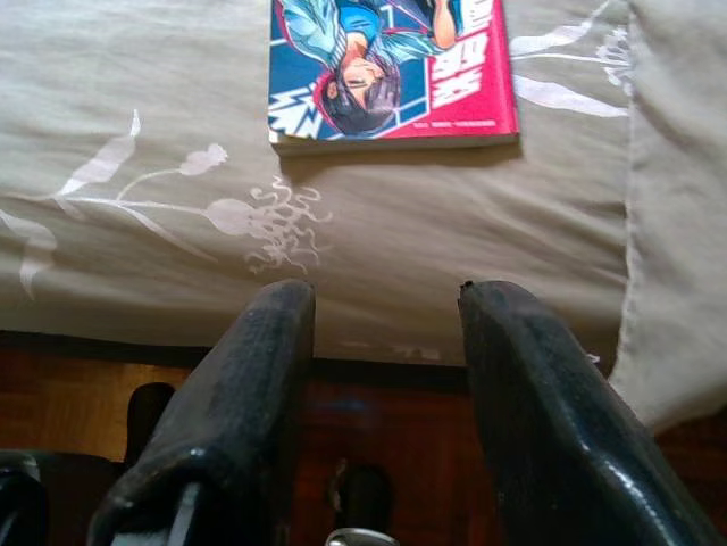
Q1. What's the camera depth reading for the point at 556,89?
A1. The depth is 26.4 centimetres.

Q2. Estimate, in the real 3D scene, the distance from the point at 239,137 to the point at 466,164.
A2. About 13.7 centimetres apart.

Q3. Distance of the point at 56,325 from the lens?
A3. I'd estimate 31.7 centimetres.

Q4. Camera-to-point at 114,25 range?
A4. Close to 29.4 centimetres.

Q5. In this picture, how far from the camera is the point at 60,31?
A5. Its depth is about 29.5 centimetres.

